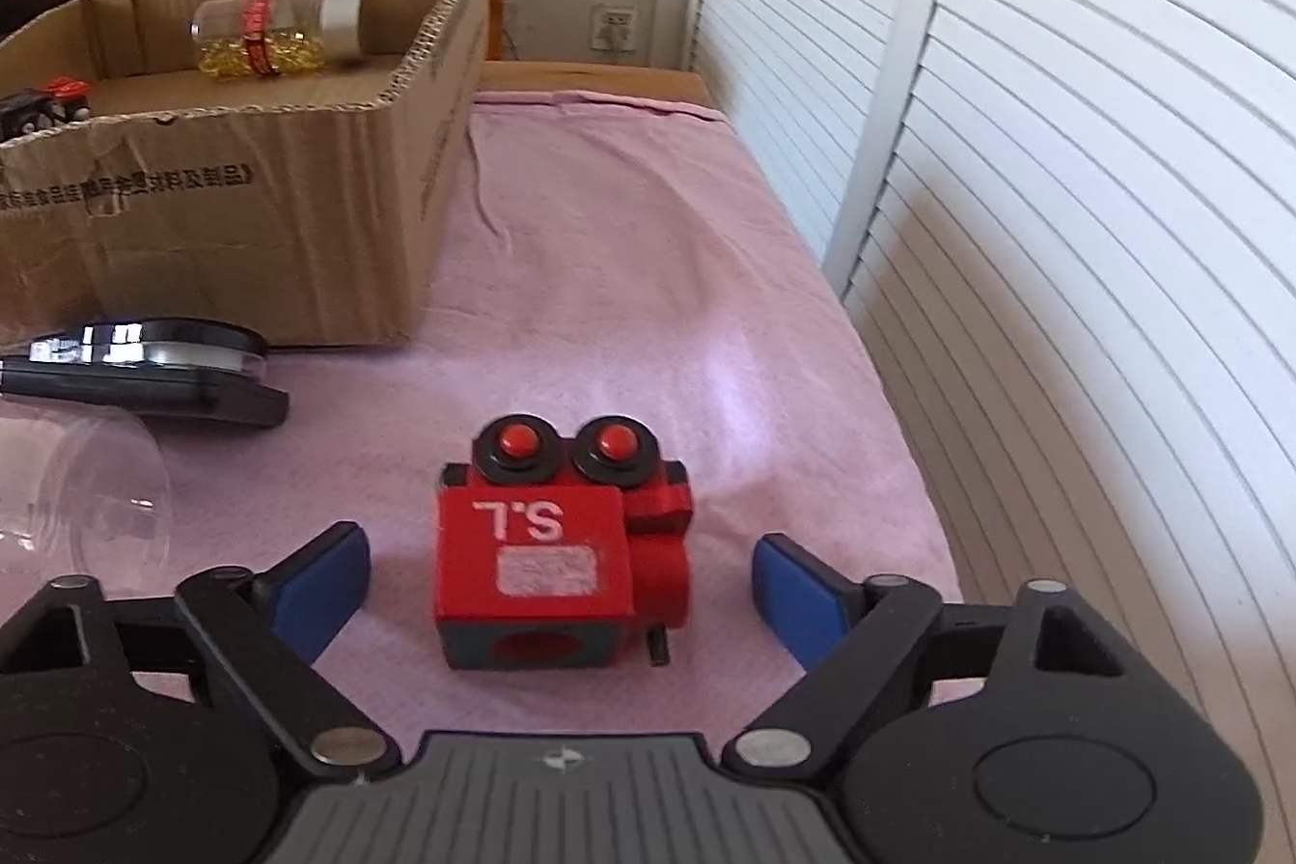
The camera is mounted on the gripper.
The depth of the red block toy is 13.0 centimeters.
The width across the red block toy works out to 4.8 centimeters.
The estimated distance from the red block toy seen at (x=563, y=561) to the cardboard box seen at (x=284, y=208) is 11.0 centimeters.
